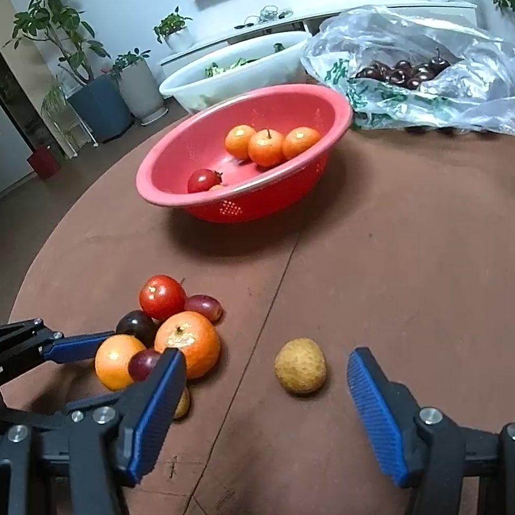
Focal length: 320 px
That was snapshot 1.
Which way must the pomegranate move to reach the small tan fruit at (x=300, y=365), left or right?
right
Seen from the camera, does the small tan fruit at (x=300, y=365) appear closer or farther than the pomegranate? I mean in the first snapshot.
closer
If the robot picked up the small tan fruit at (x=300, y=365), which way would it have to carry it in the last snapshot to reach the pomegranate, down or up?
up
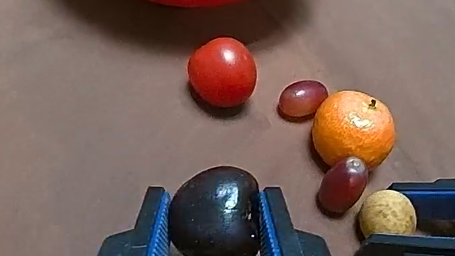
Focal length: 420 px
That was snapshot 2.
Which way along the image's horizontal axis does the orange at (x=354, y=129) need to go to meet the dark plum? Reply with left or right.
left
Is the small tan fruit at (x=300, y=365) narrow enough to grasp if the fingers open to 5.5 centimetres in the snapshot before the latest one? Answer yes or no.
yes
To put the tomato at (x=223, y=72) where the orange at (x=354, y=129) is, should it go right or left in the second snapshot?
right
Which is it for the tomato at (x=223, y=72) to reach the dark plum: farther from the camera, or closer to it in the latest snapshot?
closer
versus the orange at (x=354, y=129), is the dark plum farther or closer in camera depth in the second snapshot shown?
closer
